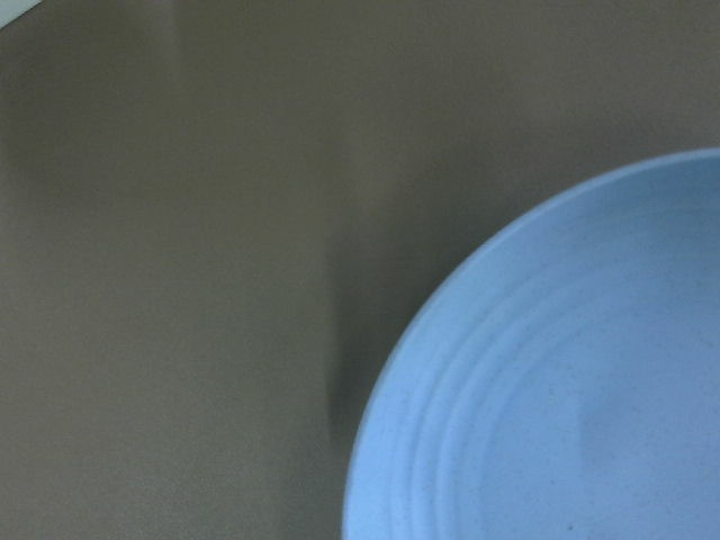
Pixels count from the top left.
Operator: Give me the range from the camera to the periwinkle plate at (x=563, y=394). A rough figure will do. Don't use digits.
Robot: eighteen centimetres
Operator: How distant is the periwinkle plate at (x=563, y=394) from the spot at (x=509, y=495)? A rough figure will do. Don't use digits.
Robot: four centimetres
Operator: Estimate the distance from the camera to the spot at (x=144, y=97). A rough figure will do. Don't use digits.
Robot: eighteen centimetres
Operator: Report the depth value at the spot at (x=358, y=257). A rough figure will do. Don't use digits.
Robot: eighteen centimetres
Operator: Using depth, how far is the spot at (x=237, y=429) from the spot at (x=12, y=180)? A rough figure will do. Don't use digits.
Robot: twelve centimetres
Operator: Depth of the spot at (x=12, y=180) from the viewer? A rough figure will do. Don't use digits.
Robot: eighteen centimetres
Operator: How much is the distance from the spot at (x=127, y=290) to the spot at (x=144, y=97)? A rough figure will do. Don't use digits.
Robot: seven centimetres
